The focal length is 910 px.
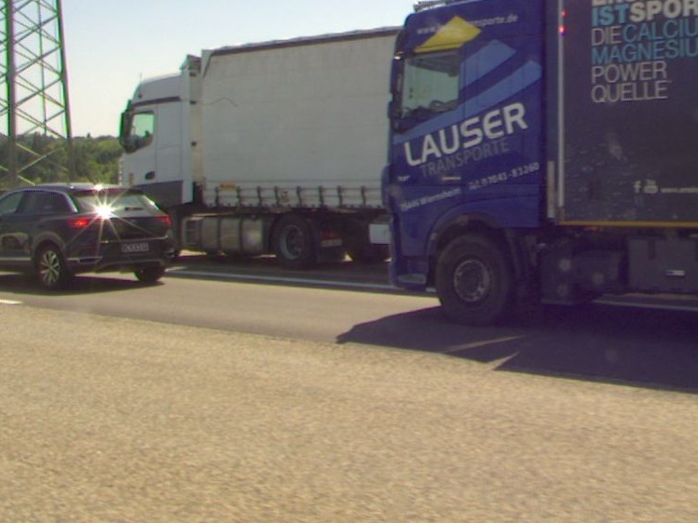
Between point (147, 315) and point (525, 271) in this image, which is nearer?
point (525, 271)

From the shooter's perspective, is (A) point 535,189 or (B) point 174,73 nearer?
(A) point 535,189

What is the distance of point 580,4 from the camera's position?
28.5ft

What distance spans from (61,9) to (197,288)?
73.6 metres

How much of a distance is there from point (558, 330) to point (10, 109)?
270 feet

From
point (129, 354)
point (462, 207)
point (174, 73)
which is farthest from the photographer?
point (174, 73)

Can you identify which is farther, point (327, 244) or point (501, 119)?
point (327, 244)

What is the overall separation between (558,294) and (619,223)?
1.09 meters

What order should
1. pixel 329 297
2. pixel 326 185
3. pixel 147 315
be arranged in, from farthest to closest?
pixel 326 185
pixel 329 297
pixel 147 315

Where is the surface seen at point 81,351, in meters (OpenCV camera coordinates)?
(-2.36, 0.76, 9.13)

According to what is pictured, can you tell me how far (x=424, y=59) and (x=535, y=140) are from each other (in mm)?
1824

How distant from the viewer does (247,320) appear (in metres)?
10.7

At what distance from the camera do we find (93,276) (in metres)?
16.5

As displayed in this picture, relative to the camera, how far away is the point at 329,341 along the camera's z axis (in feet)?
30.2

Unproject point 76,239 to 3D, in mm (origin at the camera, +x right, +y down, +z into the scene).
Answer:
(-3792, -347, 14241)

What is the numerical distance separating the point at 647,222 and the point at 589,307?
9.11 feet

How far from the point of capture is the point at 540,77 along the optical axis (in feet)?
30.0

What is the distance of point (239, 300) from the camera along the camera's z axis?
1267cm

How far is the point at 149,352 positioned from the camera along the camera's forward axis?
891cm

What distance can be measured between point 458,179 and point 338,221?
660cm

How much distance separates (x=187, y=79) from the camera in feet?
61.6

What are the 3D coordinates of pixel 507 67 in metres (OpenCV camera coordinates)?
(1.65, -1.96, 9.41)

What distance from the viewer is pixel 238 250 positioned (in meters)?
17.9
